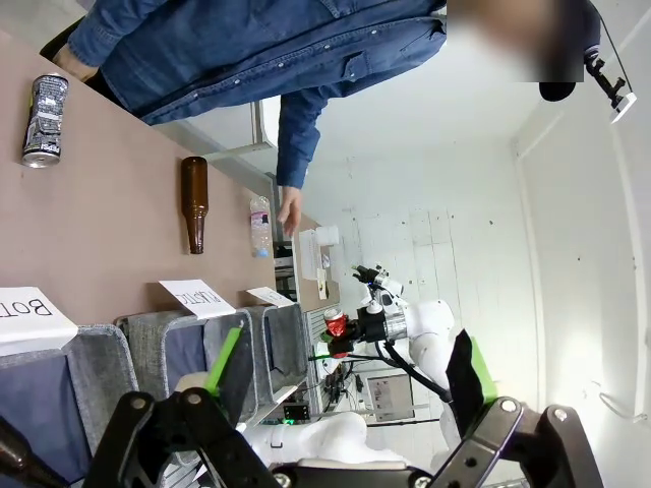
| more remote of the surface at <532, 113> and the surface at <624, 301> | The surface at <532, 113> |
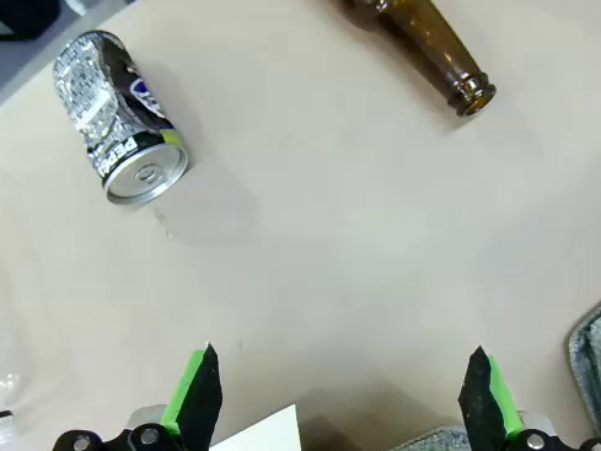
| more remote of the surface at <350, 43> and the surface at <156, 149> | The surface at <350, 43> |
